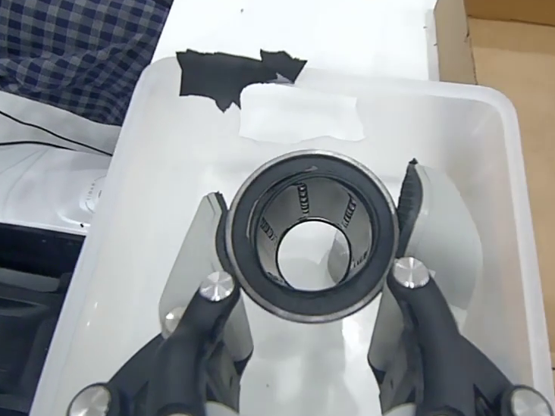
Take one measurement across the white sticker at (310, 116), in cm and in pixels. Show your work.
Real size ≈ 7.1 cm
Edges: (240, 110), (361, 121)
Size in pixels = √((361 - 240)² + (121 - 110)²) = 121 px
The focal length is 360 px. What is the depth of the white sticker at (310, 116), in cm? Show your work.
Depth = focal length × real size / size in pixels = 360 × 7.1 / 121 = 21.1 cm
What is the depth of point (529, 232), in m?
0.159
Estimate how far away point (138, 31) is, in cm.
48.3
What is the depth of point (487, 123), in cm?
19.5
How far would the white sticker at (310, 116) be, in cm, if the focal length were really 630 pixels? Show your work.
Depth = focal length × real size / size in pixels = 630 × 7.1 / 121 = 37.0 cm
